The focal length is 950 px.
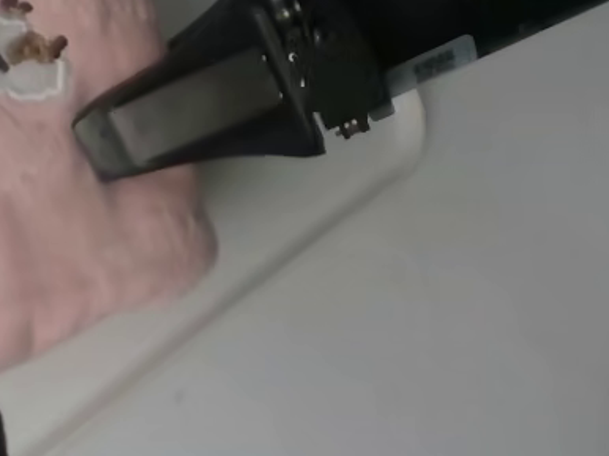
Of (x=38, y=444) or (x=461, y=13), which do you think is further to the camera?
(x=38, y=444)

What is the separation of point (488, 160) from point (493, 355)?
0.311ft

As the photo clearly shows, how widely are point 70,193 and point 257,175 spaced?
0.14 metres

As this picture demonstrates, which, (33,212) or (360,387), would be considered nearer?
(33,212)

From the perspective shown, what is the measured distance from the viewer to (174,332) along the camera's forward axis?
0.38m

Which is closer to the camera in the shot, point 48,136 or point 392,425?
point 48,136

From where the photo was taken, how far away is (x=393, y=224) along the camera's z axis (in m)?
0.44

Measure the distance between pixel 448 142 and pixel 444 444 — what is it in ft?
0.46

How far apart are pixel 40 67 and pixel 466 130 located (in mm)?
255

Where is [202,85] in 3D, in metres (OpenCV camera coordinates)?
(-0.026, -0.036, 0.239)

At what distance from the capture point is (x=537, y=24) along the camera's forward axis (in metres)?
0.23

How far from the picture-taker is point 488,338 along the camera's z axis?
1.518 ft

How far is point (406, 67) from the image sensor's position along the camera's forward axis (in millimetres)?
233

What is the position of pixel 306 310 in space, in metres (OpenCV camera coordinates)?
(0.001, 0.035, 0.413)

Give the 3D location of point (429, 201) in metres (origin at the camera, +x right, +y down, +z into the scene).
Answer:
(0.059, -0.013, 0.452)

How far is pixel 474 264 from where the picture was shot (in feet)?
1.52

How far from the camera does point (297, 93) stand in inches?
9.14

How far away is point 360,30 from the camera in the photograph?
0.727ft

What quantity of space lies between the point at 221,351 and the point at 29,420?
0.08m

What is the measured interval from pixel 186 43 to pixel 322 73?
0.128ft

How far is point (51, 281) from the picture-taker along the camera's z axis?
0.27 metres
